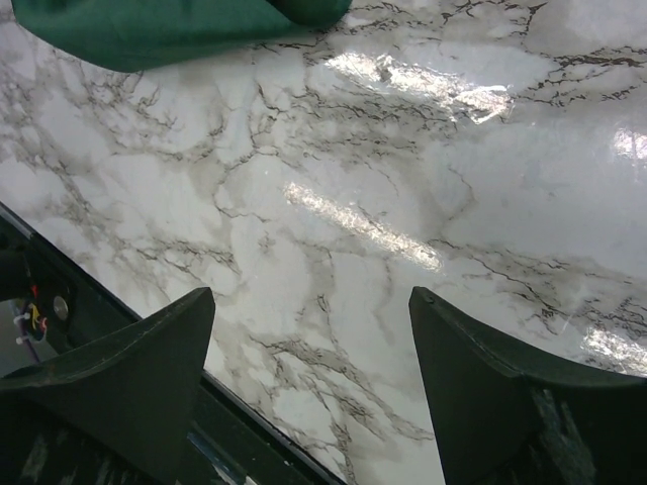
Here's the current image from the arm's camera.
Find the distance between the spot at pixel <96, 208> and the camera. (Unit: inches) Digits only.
15.9
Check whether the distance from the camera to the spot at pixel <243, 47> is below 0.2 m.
no
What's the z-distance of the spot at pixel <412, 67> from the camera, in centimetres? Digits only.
22.0
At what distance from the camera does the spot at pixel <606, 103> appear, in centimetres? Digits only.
17.9
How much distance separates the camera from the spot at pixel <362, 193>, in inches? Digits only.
9.8
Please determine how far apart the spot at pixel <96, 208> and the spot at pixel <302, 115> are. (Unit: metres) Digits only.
0.267
